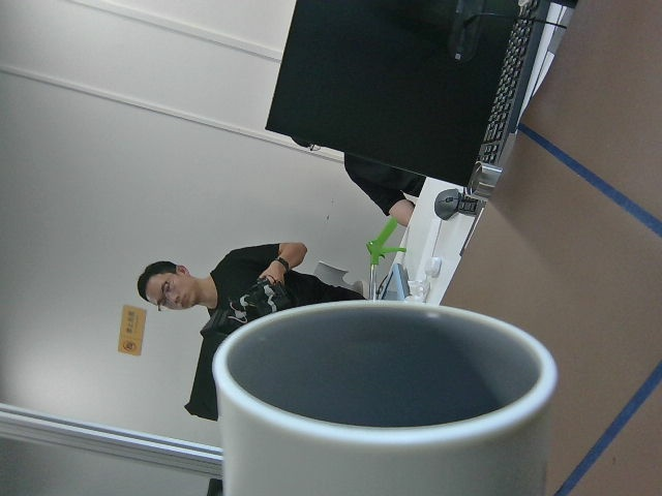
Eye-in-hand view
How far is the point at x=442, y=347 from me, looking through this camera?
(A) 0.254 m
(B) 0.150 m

B

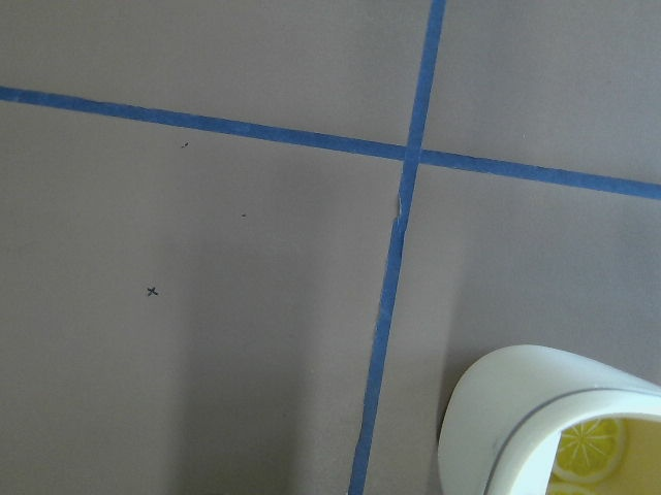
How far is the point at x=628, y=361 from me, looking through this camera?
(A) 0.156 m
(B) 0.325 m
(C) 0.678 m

B

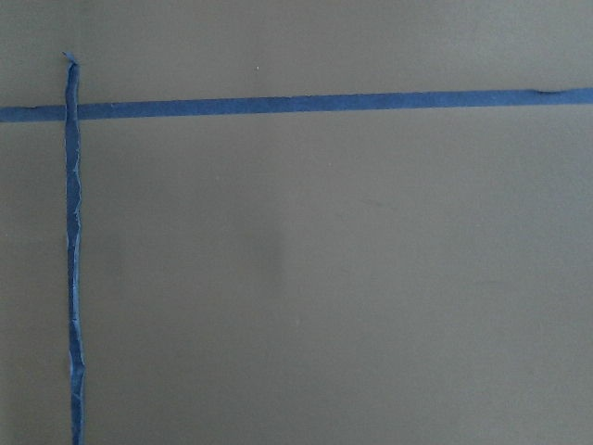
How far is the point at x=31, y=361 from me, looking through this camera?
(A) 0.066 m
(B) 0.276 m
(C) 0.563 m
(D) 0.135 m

B

